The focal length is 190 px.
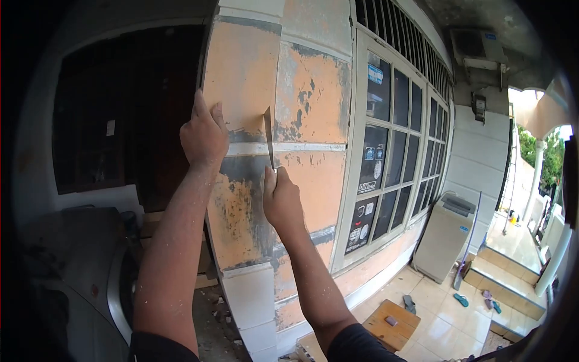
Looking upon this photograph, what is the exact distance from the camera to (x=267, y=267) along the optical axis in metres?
0.512

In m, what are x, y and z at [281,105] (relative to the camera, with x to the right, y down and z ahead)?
(-0.036, -0.203, 0.466)

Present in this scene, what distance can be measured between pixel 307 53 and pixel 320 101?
0.160m

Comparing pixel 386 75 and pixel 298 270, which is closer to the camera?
pixel 298 270

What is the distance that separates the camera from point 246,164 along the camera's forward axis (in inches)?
15.38

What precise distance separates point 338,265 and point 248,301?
515 mm

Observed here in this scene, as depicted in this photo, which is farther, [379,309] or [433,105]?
[433,105]

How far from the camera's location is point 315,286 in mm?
310

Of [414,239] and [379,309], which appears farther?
[414,239]

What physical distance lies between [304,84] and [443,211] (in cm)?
174.7

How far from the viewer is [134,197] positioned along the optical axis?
5.384ft

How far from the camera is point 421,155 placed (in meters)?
1.075

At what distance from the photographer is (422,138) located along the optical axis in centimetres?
103.4

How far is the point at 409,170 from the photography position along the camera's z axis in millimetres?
1044

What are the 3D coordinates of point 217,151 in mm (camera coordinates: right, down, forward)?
(-140, -53, 307)

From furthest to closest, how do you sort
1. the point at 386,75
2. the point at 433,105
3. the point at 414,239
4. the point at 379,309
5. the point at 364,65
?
the point at 414,239
the point at 433,105
the point at 379,309
the point at 386,75
the point at 364,65

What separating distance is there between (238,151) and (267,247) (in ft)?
0.884

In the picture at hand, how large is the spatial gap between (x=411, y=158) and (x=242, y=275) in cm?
115.4

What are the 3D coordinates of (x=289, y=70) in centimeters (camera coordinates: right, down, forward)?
(-1.8, -30.5, 44.1)

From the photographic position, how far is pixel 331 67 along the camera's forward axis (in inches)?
20.00

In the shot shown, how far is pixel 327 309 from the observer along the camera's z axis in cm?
30.4

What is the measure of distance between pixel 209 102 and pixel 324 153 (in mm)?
387

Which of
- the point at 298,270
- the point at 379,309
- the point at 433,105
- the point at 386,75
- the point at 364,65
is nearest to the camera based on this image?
the point at 298,270
